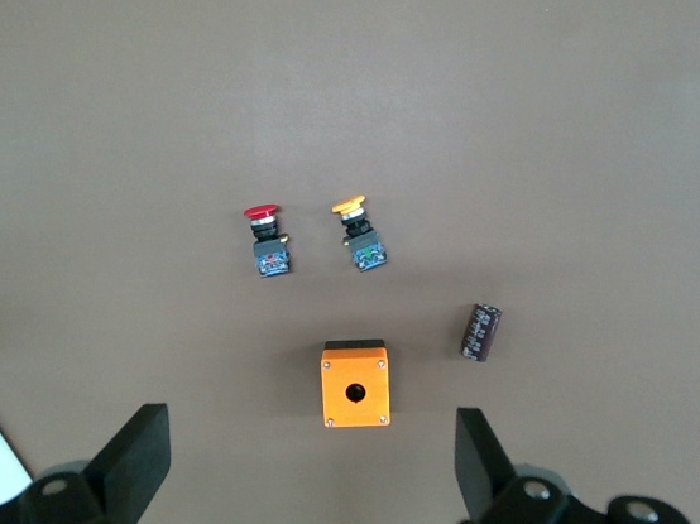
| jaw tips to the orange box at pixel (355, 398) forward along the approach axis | 0.361 m. |
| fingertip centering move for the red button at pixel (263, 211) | 0.080 m left; 0.049 m up. |
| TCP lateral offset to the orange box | 0.021 m right. |
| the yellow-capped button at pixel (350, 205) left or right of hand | Right. |
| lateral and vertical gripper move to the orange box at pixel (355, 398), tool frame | 0.021 m right; 0.156 m down. |
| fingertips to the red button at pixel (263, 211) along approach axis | 0.385 m. |
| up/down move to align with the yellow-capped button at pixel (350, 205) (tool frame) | 0.056 m up. |
